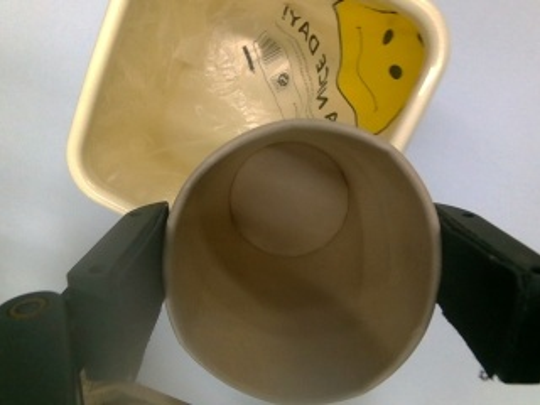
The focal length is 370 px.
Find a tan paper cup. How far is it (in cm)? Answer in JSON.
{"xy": [301, 259], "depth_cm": 16.1}
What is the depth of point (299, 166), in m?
0.154
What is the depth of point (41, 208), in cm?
34.5
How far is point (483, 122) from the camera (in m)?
0.320
